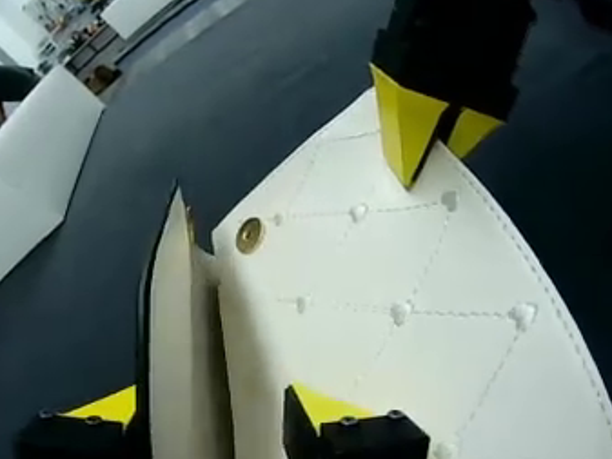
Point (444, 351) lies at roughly 110 mm from the camera.
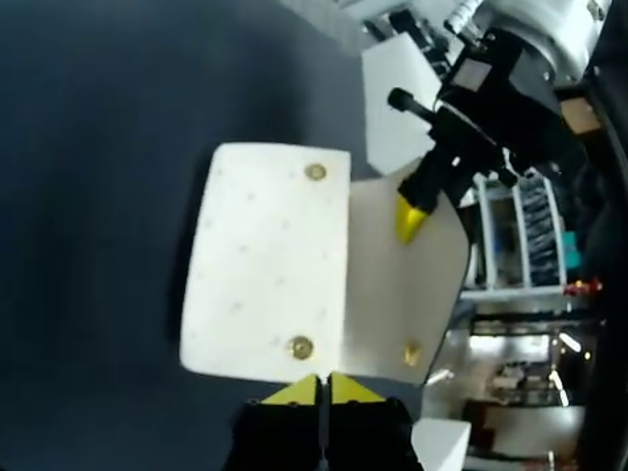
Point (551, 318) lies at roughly 1751 mm from the camera.
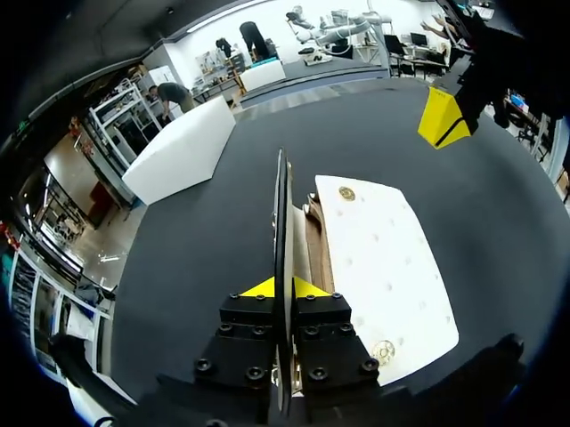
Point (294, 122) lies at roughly 551 mm from the camera.
